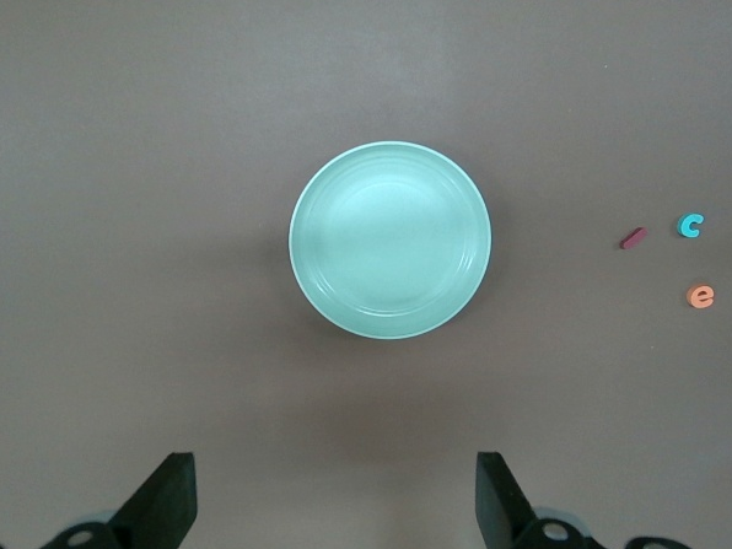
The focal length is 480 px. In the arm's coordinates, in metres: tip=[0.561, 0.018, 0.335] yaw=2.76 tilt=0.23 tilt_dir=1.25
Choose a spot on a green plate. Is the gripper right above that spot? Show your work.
Green plate: at (391, 240)
Going straight down, the gripper lands at: (352, 242)
Offset right in the image ≈ 0.040 m
Offset up in the image ≈ 0.001 m
Image right, in the arm's axes = (cos(yaw), sin(yaw)) = (cos(2.76), sin(2.76)) = (-0.928, 0.372)
Image up, in the arm's axes = (-sin(yaw), cos(yaw)) = (-0.372, -0.928)
Move = offset right × image right + offset up × image up = 0.040 × (-0.928, 0.372) + 0.001 × (-0.372, -0.928) = (-0.037, 0.014) m
Target = tip + move = (0.561, 0.018) + (-0.037, 0.014) = (0.524, 0.032) m
Distance to move = √((-0.037)² + 0.014²) = 0.040 m
Lined up (within 0.02 m)? 0.040 ≥ 0.02, so no
